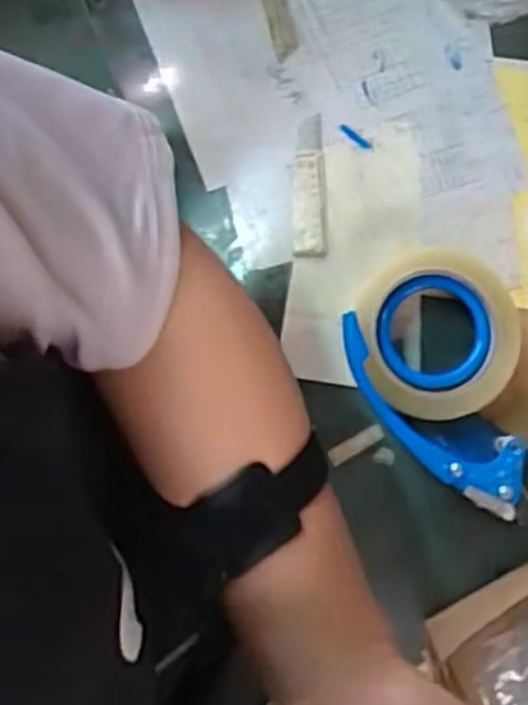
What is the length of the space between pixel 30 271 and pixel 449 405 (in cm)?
30.7

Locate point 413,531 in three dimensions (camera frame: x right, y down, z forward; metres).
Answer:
(0.101, 0.115, 0.549)

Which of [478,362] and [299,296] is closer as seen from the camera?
[478,362]

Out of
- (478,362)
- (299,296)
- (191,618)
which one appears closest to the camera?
(191,618)

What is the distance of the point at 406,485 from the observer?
55.2 centimetres

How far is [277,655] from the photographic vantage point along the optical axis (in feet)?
1.227

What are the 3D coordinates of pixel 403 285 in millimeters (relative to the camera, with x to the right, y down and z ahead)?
(91, -45, 516)

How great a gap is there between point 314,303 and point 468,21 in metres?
0.246

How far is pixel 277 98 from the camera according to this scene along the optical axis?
580 mm

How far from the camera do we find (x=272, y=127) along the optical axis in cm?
57.8

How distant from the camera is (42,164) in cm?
29.1

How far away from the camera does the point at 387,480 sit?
0.553 meters

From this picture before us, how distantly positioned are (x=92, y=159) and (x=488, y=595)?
37.5cm

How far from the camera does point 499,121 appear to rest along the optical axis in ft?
1.805

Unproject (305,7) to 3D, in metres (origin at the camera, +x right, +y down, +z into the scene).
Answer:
(0.031, -0.268, 0.584)

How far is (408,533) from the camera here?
54.9 centimetres

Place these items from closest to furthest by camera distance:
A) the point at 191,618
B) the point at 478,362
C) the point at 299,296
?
the point at 191,618, the point at 478,362, the point at 299,296

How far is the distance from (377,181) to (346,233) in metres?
0.046

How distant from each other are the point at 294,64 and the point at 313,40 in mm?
24

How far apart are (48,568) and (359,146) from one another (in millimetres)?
399

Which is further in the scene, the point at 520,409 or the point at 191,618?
the point at 520,409

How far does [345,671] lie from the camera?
368 mm
